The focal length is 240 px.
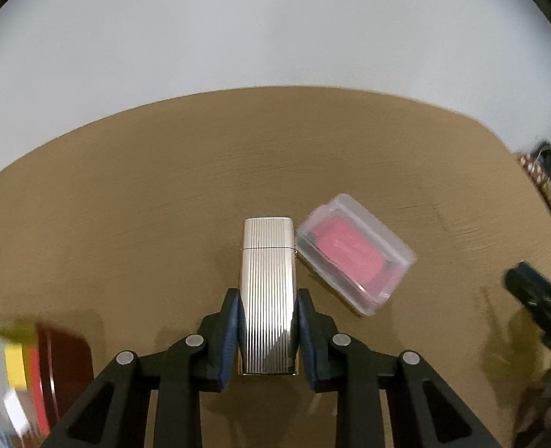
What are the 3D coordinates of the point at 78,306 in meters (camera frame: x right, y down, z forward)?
(-0.137, 0.055, 0.113)

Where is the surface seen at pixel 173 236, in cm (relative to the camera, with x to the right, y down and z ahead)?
(-6.9, 0.8, 14.8)

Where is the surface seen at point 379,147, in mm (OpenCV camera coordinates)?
(106, -79, 215)

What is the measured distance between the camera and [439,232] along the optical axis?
164 mm

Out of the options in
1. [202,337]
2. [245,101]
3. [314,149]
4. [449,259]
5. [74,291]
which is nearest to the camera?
[202,337]

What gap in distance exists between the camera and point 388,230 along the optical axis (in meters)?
0.14

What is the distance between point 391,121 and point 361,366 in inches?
11.24

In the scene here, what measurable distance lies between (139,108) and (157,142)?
11.1cm

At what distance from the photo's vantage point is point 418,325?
12.3 centimetres

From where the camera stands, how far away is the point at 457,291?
0.448 feet

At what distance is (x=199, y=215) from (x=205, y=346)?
10.5 centimetres

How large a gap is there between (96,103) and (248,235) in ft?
1.13

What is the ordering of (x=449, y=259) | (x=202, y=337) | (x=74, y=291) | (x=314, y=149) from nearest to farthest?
(x=202, y=337), (x=74, y=291), (x=449, y=259), (x=314, y=149)

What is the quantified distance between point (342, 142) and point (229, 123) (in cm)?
11.4

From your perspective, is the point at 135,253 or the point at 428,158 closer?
the point at 135,253

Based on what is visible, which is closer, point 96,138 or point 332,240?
point 332,240

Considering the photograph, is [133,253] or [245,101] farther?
[245,101]

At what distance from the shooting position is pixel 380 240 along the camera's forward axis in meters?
0.13

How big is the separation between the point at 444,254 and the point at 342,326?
4.25 inches

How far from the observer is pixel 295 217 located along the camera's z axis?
161 millimetres

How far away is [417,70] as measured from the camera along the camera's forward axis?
0.948ft

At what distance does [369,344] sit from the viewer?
0.12 meters

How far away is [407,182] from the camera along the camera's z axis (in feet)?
0.63
